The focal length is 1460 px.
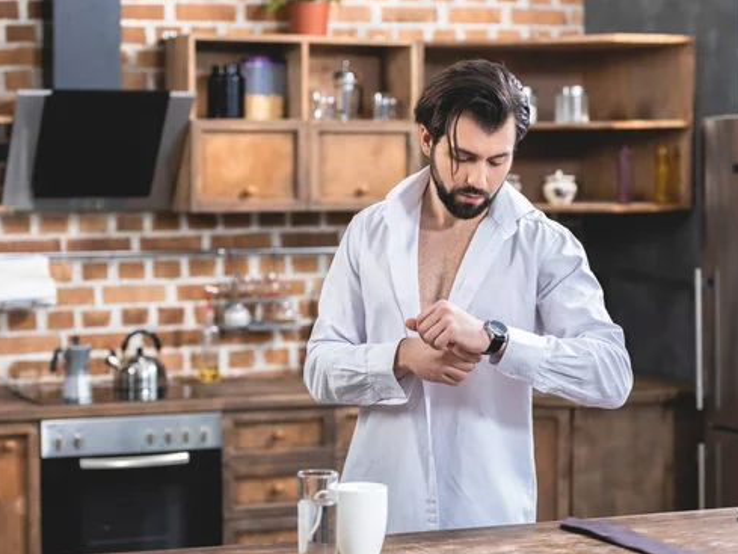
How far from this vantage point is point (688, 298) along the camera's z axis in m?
5.43

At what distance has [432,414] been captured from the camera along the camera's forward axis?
296cm

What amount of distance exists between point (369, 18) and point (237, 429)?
1.77 metres

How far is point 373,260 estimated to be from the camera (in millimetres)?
3029

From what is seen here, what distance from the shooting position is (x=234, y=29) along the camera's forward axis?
5.48m

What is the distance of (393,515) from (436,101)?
0.85 metres

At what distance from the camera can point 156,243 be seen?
17.9ft

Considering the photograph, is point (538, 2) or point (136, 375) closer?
point (136, 375)

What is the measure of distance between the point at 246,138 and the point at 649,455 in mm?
1839

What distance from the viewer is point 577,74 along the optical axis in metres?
5.84

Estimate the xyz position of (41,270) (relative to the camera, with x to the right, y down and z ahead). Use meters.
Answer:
(-1.15, -0.02, 5.14)

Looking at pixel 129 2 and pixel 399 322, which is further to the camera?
pixel 129 2

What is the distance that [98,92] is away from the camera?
491 cm

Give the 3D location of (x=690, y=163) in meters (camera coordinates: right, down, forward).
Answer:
(1.18, -0.42, 5.36)

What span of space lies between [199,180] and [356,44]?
30.4 inches

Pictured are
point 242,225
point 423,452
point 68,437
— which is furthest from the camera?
point 242,225

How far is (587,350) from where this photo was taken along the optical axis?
9.29 ft

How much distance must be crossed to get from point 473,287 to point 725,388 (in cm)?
227

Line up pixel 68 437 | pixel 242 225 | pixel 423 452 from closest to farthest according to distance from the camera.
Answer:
pixel 423 452 → pixel 68 437 → pixel 242 225

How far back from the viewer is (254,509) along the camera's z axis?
16.0 ft

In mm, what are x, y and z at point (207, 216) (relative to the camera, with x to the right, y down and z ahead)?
(-609, -228, 5499)

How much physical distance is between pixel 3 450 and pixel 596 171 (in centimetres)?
258

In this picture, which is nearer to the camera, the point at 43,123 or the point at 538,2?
the point at 43,123
